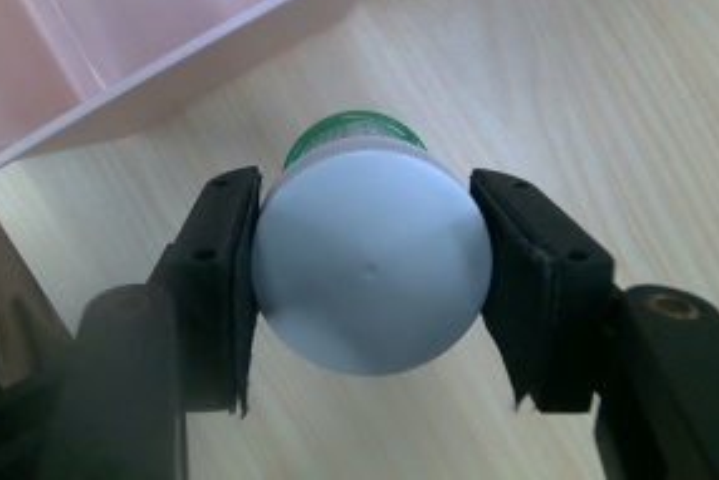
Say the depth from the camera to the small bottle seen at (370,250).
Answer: 8.7 cm.
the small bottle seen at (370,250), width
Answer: 4.0 cm.
